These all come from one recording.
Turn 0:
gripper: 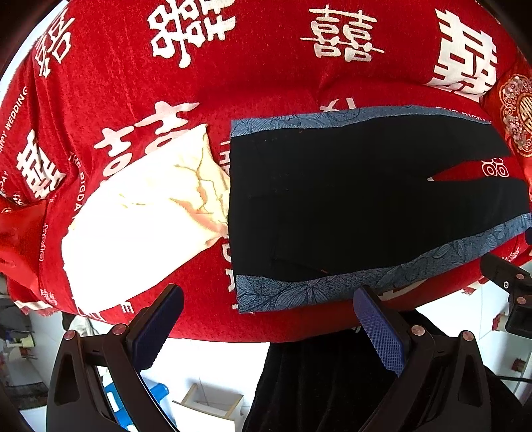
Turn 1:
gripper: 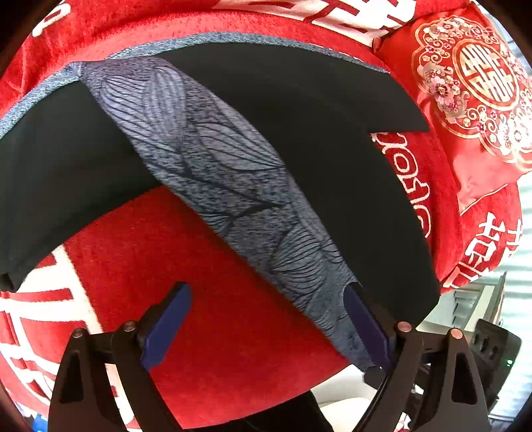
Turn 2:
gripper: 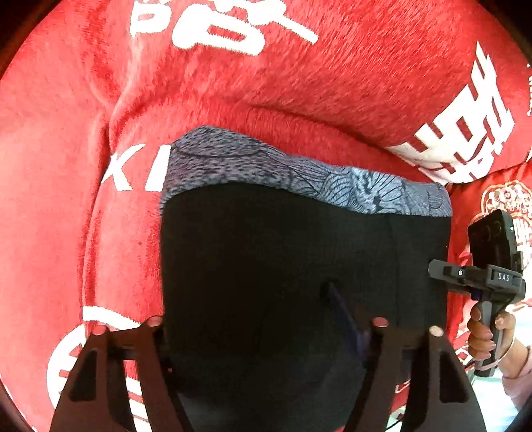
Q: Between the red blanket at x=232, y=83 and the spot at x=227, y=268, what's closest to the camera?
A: The spot at x=227, y=268
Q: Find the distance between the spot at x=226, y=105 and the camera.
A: 0.184 m
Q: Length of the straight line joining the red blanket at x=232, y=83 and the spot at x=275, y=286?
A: 0.163 m
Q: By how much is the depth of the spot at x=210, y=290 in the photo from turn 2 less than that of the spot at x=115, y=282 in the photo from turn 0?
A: 0.246 m
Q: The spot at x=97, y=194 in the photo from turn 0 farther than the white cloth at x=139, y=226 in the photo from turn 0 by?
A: 0.054 m
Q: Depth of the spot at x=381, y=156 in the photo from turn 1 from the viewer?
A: 0.161 m
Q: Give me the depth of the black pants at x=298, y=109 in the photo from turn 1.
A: 0.139 m
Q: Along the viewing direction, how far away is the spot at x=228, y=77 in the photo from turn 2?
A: 0.138 m
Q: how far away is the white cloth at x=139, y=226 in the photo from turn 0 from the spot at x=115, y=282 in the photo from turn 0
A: 0.143 m
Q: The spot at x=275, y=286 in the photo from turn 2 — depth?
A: 0.109 m
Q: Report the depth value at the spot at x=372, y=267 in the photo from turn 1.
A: 0.149 m
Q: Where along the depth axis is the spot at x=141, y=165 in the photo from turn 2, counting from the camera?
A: 0.159 m
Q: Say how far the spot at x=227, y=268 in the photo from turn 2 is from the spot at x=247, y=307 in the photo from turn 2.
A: 0.022 m
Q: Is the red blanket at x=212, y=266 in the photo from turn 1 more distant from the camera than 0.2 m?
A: No
